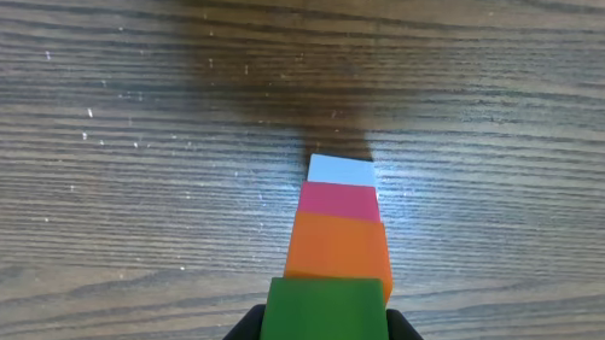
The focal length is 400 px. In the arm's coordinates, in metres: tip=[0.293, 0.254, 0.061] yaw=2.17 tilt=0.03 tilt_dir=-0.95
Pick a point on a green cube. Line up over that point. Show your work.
Green cube: at (324, 329)
Going straight down, the gripper lands at: (332, 191)
Error right in the picture ≈ 0.000 m
Error up in the picture ≈ 0.014 m, after correcting for the viewing angle (in raw pixels, the point is below the landing spot)
Picture right, in the arm's axes = (cos(yaw), sin(yaw)) = (cos(2.17), sin(2.17)) = (-0.564, 0.826)
Picture up, in the arm's axes = (-sin(yaw), cos(yaw)) = (-0.826, -0.564)
Move = error right × picture right + error up × picture up = 0.000 × (-0.564, 0.826) + 0.014 × (-0.826, -0.564) = (-0.012, -0.008) m
New position = tip + move = (0.293, 0.254) + (-0.012, -0.008) = (0.281, 0.246) m
Length of the move = √((-0.012)² + (-0.008)²) = 0.014 m
Lined up to begin with (within 0.02 m)? 0.014 < 0.02, so yes
